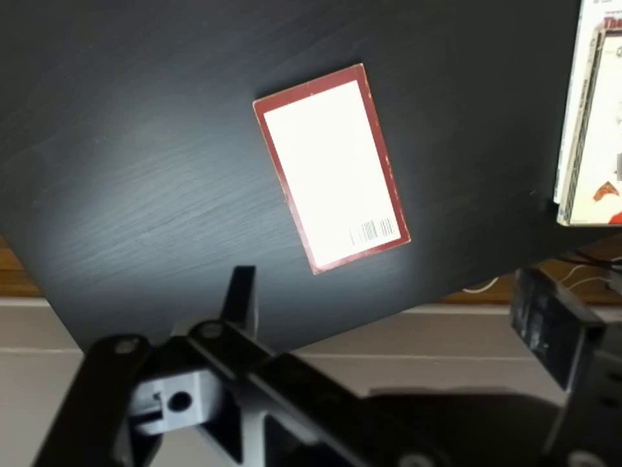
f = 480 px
Measure the straight-line distance from the surface at (401, 243) to the book at (334, 172).
(A) 11 centimetres
(B) 19 centimetres
(C) 35 centimetres
Answer: (A)
So how far away from us is the book at (334, 172) in this picture?
(A) 48 centimetres
(B) 86 centimetres
(C) 15 centimetres
(D) 27 centimetres
Answer: (A)
For this image, is the camera closer to the surface at (317, 400) or not, when compared with the surface at (221, 389)?
(A) Yes
(B) No
Answer: (A)
How far from the surface at (359, 205) is the surface at (221, 389)?
(A) 10 centimetres
(B) 77 centimetres
(C) 20 centimetres
(D) 40 centimetres
Answer: (D)
Which is nearer to the camera, would you say: the surface at (179, 380) or the surface at (360, 316)?
(A) the surface at (360, 316)
(B) the surface at (179, 380)
Answer: (B)
